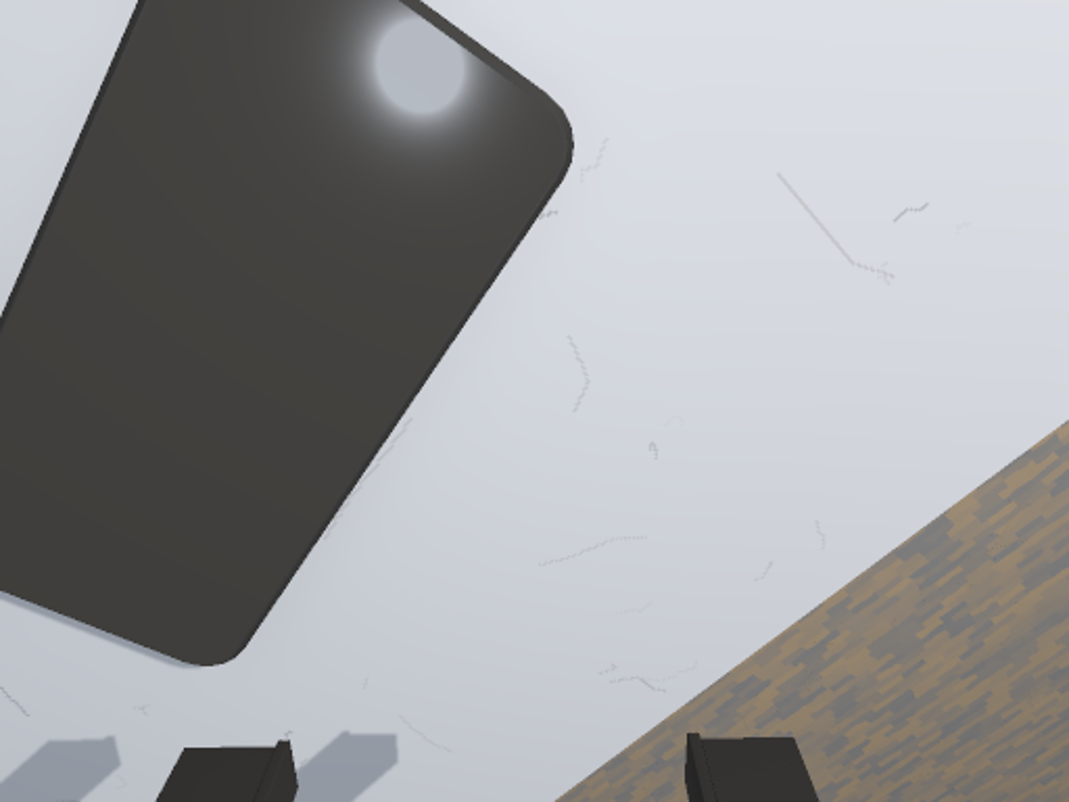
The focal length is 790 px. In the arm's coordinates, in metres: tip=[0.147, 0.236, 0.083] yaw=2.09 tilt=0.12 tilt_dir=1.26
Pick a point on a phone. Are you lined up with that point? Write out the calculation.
Phone: at (247, 299)
Where the gripper would land: (479, 486)
Offset right in the image ≈ -0.043 m
Offset up in the image ≈ 0.052 m
Image right, in the arm's axes = (cos(yaw), sin(yaw)) = (cos(2.09), sin(2.09)) = (-0.496, 0.868)
Image up, in the arm's axes = (-sin(yaw), cos(yaw)) = (-0.868, -0.496)
Move = offset right × image right + offset up × image up = -0.043 × (-0.496, 0.868) + 0.052 × (-0.868, -0.496) = (-0.024, -0.063) m
Goal = tip + move = (0.147, 0.236) + (-0.024, -0.063) = (0.123, 0.173) m
Distance to move = √((-0.024)² + (-0.063)²) = 0.067 m
Lined up (within 0.02 m)? 0.067 ≥ 0.02, so no
